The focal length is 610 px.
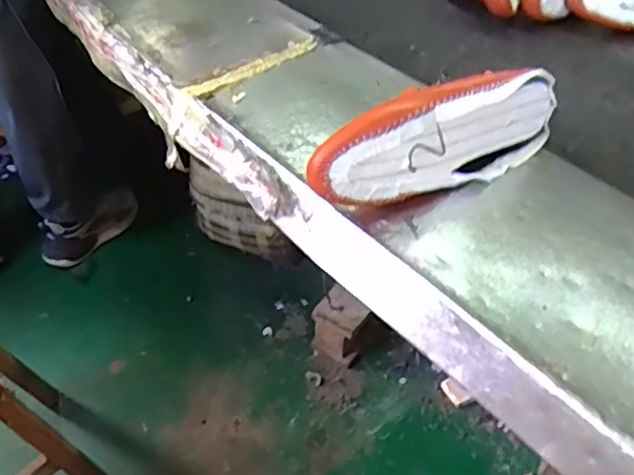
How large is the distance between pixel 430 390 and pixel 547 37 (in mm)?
684

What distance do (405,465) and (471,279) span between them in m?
0.723

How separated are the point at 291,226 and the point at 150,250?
0.997 m

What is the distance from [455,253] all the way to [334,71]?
0.301 meters

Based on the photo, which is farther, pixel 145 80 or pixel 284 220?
pixel 145 80

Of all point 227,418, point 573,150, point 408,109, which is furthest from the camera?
point 227,418

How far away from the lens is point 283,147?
63.5 cm

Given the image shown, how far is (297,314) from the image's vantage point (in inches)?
52.95

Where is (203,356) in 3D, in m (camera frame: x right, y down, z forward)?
(-0.242, 0.252, 1.264)

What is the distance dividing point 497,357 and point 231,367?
0.869 m

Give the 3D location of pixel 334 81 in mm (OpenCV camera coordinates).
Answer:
(18, -178, 697)

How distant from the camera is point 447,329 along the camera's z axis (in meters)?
0.478

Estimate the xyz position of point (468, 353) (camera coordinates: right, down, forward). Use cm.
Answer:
(11.1, 8.7, 46.7)

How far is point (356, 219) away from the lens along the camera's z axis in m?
0.562

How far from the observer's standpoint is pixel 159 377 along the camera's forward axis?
122.5 cm

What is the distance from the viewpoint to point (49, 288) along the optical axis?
1.384 meters

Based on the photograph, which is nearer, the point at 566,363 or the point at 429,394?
the point at 566,363

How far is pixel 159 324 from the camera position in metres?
1.329

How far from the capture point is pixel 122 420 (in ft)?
3.786

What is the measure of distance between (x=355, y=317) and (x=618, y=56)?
0.629 meters

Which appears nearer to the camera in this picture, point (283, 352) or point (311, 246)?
point (311, 246)

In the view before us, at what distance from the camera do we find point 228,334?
1.312m

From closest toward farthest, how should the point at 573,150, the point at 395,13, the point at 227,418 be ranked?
1. the point at 573,150
2. the point at 395,13
3. the point at 227,418
